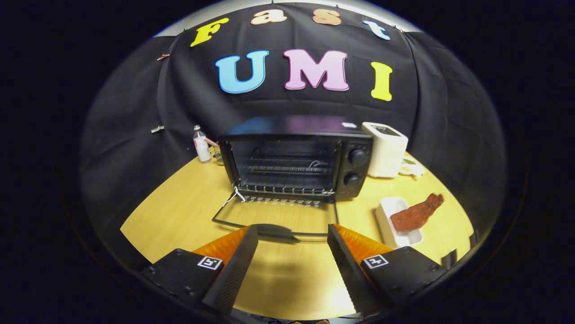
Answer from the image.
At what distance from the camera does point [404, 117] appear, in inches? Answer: 28.7 in
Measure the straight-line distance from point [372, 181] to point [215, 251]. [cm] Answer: 45.2 cm
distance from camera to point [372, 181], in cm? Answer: 41.1 cm
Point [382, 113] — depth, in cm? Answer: 72.6 cm
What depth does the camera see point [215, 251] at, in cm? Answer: 8.2 cm
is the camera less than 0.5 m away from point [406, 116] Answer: nope
